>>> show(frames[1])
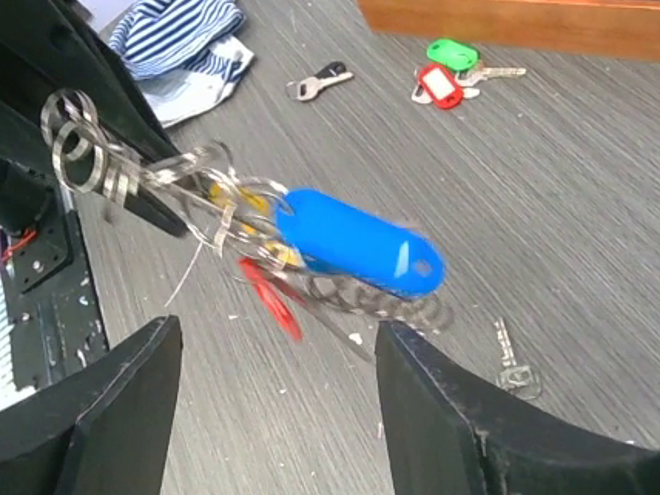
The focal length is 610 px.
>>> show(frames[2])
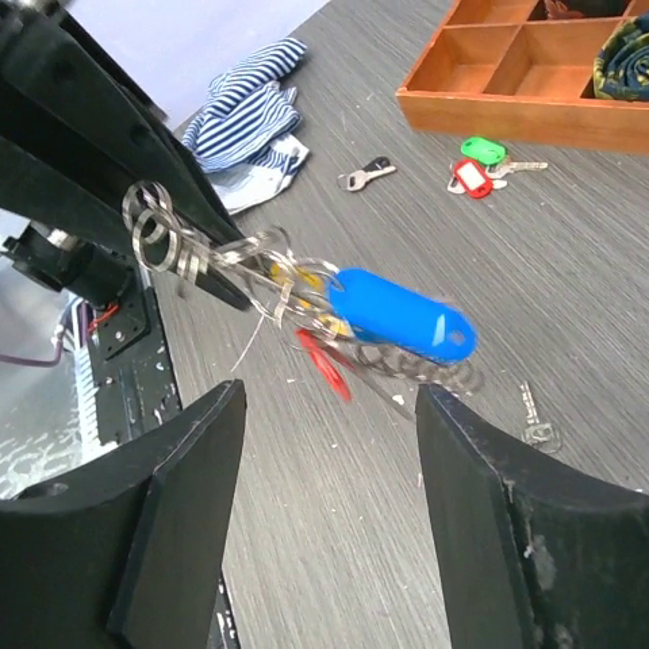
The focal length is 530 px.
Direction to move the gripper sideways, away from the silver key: left.
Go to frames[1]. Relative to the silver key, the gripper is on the left.
